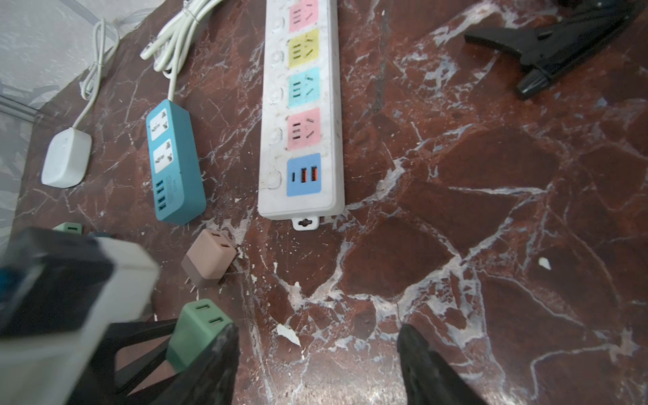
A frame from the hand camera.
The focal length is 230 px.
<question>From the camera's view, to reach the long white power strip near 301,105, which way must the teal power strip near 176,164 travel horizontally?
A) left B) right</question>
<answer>B</answer>
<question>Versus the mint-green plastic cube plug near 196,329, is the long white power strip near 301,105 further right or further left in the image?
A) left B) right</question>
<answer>B</answer>
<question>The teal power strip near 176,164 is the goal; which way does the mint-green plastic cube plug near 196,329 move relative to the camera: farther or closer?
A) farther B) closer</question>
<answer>A</answer>
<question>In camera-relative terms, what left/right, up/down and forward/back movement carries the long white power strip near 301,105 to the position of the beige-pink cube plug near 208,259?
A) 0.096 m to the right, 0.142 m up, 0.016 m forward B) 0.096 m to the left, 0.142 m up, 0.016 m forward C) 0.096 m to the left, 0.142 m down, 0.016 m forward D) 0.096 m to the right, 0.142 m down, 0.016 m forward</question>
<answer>C</answer>
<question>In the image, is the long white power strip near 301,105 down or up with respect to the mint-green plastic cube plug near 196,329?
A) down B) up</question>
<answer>B</answer>
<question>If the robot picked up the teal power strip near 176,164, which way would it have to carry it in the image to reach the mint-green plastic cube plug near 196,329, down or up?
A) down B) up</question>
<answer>A</answer>
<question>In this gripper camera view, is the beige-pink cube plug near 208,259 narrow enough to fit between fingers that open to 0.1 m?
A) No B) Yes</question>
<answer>B</answer>
